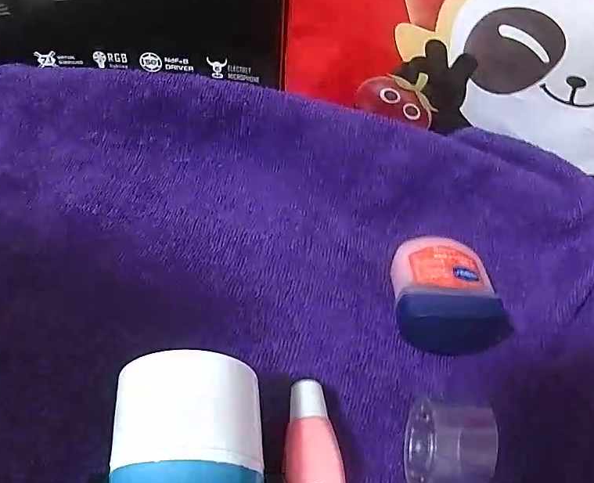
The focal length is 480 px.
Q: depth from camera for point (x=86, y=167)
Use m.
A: 0.188 m
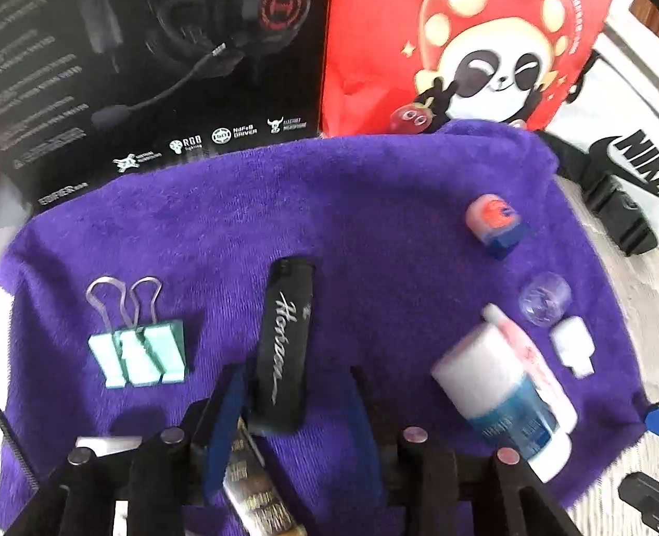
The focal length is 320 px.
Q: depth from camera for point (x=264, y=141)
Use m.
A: 0.196 m
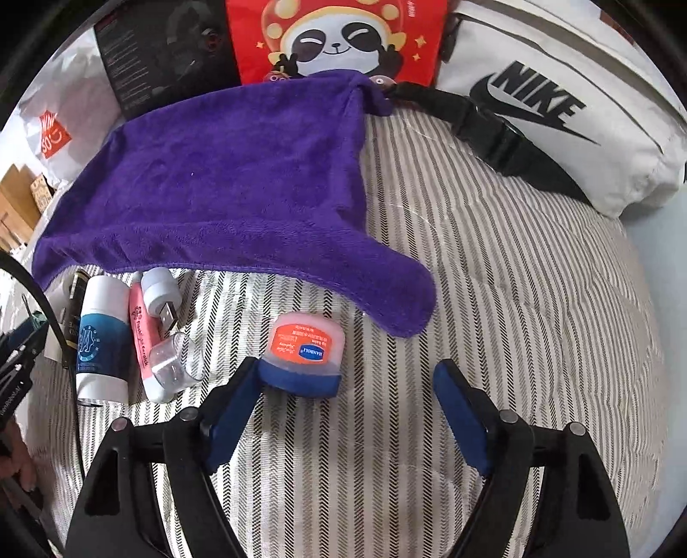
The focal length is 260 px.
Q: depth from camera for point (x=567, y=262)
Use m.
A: 0.151 m
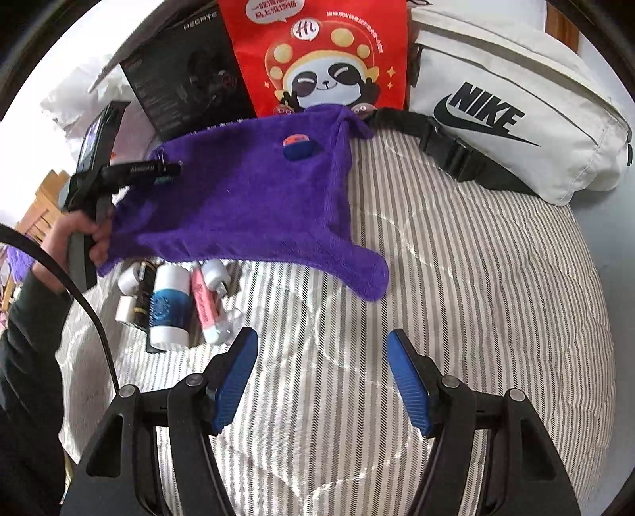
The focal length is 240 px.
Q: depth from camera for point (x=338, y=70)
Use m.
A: 0.240 m
